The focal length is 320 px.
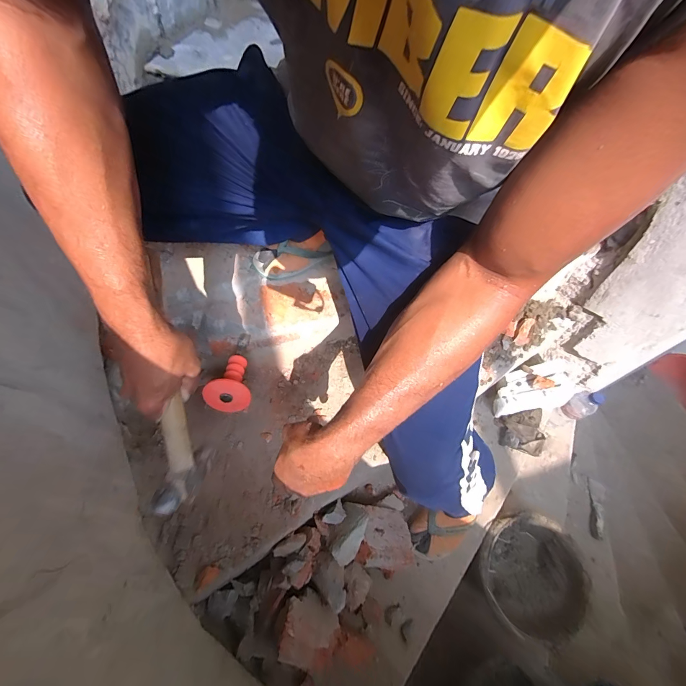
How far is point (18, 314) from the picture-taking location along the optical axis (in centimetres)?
38.6

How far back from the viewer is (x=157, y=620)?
1.380 feet

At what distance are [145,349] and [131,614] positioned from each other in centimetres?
32.5

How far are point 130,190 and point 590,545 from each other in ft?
4.709

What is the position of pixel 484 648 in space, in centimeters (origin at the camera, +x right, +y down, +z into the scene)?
(28.8, 62.2, 66.1)

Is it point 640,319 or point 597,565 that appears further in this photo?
point 597,565

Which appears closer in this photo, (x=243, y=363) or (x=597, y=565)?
(x=243, y=363)

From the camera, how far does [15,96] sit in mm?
215

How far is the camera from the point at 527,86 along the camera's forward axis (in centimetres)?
16.4

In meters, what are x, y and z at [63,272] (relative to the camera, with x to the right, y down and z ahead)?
(-0.407, -0.103, 0.472)

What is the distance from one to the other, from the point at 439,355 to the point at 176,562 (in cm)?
58.0

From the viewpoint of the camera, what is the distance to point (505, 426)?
85.0cm

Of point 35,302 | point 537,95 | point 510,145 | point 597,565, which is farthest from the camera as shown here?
point 597,565

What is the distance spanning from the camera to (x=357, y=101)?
0.220 meters

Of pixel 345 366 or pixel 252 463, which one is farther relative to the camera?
pixel 345 366

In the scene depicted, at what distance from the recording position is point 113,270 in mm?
284

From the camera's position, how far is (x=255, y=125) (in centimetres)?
39.9

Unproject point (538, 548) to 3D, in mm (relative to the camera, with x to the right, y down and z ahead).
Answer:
(493, 518, 816)

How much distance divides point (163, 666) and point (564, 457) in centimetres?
110.0

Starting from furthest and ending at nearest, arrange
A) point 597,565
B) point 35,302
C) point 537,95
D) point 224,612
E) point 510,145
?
1. point 597,565
2. point 224,612
3. point 35,302
4. point 510,145
5. point 537,95

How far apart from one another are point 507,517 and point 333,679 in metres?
0.485

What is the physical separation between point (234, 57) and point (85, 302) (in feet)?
2.208

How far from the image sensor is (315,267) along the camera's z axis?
2.291 ft
